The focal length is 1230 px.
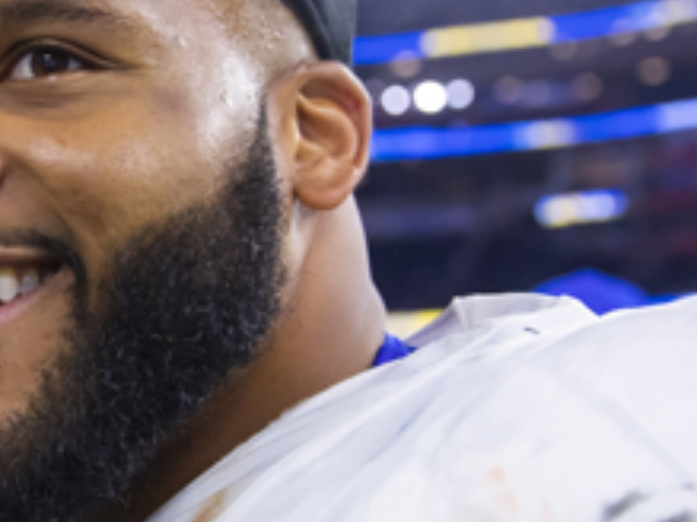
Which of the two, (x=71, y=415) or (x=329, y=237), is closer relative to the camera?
(x=71, y=415)

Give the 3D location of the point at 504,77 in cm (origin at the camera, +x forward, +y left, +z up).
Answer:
(4344, -504, 614)

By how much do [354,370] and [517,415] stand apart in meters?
0.35

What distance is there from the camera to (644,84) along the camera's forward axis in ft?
143

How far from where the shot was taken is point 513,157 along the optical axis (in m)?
42.5

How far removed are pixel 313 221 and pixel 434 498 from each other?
0.41m

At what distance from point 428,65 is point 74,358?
138ft

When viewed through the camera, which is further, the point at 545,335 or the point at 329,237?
the point at 329,237

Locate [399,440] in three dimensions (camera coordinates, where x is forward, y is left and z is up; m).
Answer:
(0.91, -0.03, -0.13)

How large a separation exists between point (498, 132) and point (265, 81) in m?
41.3

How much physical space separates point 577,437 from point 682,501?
8 cm

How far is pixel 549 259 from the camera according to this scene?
3973 centimetres

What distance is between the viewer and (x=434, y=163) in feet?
141

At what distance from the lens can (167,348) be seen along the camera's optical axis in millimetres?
999

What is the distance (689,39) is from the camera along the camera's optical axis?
4223cm

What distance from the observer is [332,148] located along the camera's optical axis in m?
1.18

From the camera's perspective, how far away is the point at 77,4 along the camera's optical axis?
1049 millimetres

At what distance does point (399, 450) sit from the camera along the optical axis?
892 mm

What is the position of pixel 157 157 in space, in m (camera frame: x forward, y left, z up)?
(1.02, 0.16, 0.09)

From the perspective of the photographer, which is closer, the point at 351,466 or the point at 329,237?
the point at 351,466

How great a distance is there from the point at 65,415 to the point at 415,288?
3723cm
